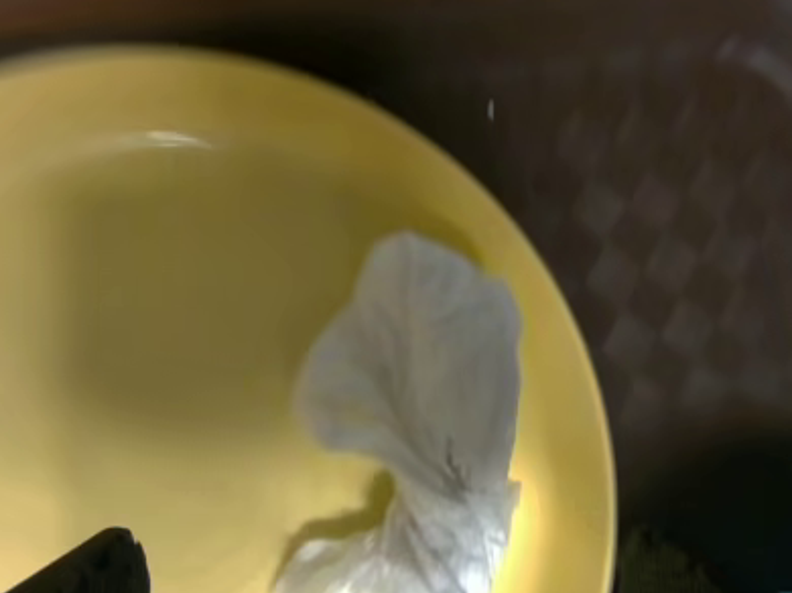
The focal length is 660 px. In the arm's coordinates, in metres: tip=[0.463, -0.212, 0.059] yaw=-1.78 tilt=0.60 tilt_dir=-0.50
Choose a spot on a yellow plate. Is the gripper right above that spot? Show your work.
Yellow plate: pixel (41, 269)
Spot straight below the gripper: (324, 504)
Offset right in the image ≈ -0.063 m
Offset up in the image ≈ 0.051 m
Image right, in the arm's axes = (cos(yaw), sin(yaw)) = (cos(-1.78), sin(-1.78)) = (-0.208, -0.978)
Image up, in the arm's axes = (-sin(yaw), cos(yaw)) = (0.978, -0.208)
Move = offset right × image right + offset up × image up = -0.063 × (-0.208, -0.978) + 0.051 × (0.978, -0.208) = (0.063, 0.051) m
New position = tip + move = (0.463, -0.212) + (0.063, 0.051) = (0.526, -0.161) m
Distance to move = √(0.063² + 0.051²) = 0.081 m
Lined up (within 0.02 m)? 0.081 ≥ 0.02, so no
